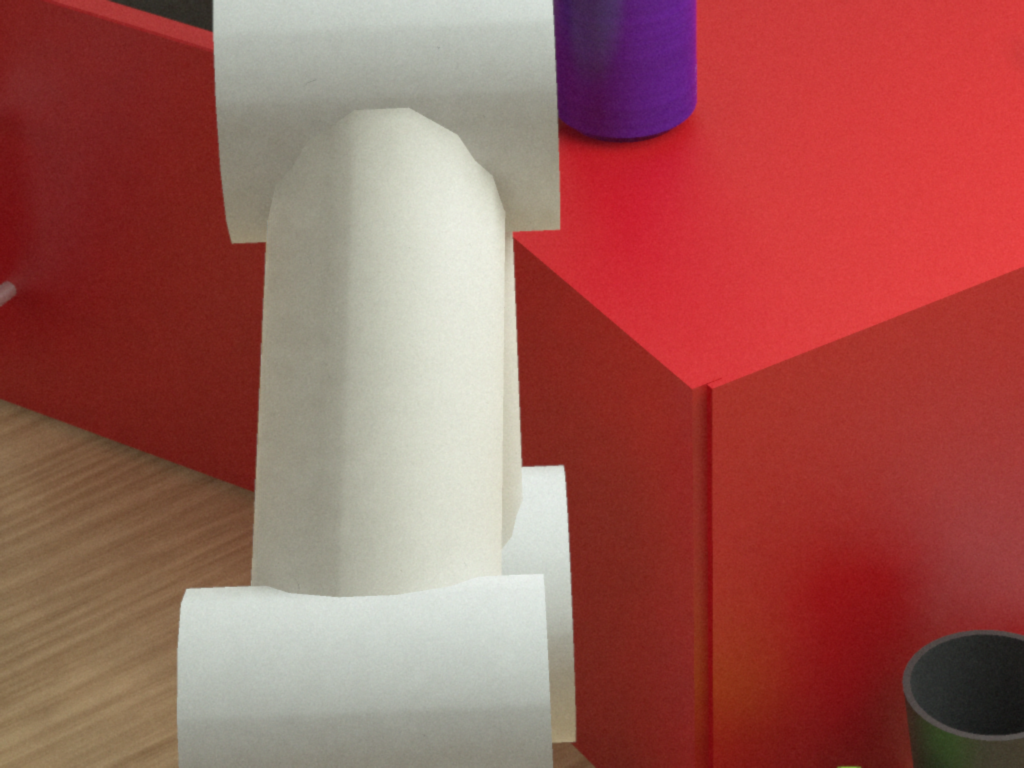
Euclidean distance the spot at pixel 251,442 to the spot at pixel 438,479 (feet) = 1.9
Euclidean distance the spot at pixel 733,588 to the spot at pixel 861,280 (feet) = 0.4
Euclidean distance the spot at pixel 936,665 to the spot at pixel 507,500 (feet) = 0.8
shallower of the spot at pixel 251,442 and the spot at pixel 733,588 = spot at pixel 733,588
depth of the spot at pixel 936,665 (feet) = 5.1
